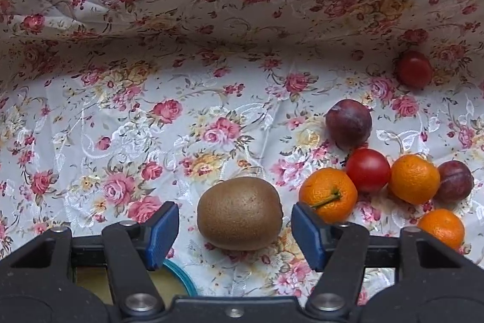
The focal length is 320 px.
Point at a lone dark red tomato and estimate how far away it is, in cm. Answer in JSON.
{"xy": [414, 69], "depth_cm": 26.6}
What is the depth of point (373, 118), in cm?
26.8
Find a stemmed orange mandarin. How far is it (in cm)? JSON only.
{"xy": [327, 196], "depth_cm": 21.0}
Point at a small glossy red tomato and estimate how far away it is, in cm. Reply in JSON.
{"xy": [368, 170], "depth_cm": 22.3}
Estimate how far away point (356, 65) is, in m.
0.296
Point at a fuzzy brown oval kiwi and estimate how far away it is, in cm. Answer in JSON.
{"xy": [240, 213], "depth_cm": 19.9}
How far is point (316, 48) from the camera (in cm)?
30.2
